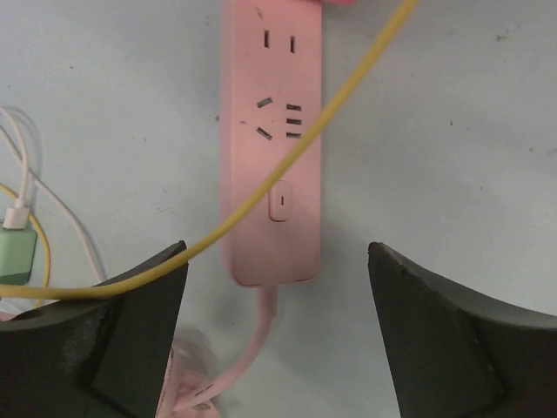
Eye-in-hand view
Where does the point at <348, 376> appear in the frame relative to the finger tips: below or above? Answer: Below.
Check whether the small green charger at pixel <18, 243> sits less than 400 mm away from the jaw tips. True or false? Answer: True.
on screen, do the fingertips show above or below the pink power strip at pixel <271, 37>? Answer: Below.
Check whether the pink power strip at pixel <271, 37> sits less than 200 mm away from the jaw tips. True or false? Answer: True.
